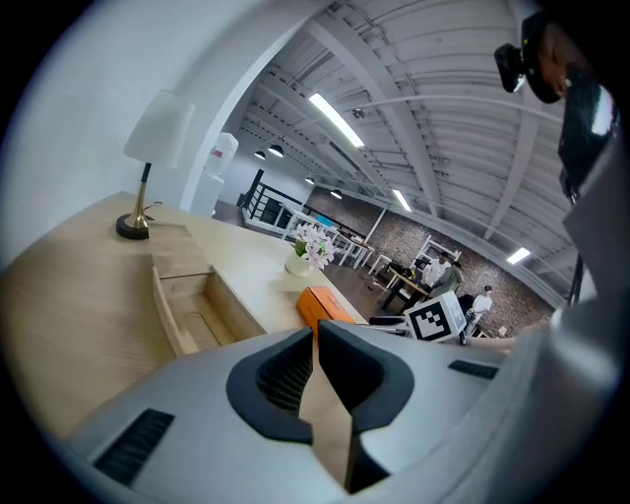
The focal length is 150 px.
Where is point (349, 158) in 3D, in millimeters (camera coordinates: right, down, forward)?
(885, -2462, 3560)

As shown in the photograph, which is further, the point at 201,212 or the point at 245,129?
the point at 245,129

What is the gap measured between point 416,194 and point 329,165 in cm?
272.1

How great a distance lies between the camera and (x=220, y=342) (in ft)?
0.686

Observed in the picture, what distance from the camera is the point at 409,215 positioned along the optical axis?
4.075m

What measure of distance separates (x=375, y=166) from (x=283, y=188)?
3010 millimetres

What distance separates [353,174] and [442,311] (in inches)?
195.76

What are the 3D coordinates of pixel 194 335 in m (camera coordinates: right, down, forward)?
(-0.208, 0.144, 0.190)

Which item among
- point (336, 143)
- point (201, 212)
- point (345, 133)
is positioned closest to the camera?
point (201, 212)

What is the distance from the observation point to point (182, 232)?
0.993 ft

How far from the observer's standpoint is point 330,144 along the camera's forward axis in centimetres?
325.0

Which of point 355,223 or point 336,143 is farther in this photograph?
point 355,223

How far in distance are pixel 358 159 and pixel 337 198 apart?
1715mm

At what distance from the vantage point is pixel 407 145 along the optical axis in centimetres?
183.6

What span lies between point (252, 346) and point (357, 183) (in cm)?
525.7

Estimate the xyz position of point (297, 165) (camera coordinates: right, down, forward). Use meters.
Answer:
(-0.675, -3.010, 4.816)

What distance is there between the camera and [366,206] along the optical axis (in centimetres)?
456.4

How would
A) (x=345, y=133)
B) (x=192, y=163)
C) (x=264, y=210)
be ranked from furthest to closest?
(x=264, y=210)
(x=345, y=133)
(x=192, y=163)

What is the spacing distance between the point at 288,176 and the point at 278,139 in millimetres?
1355

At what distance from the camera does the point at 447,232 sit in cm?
348.3

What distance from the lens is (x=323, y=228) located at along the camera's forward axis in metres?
3.254

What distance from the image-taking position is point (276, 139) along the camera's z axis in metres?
4.199

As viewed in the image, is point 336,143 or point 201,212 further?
point 336,143
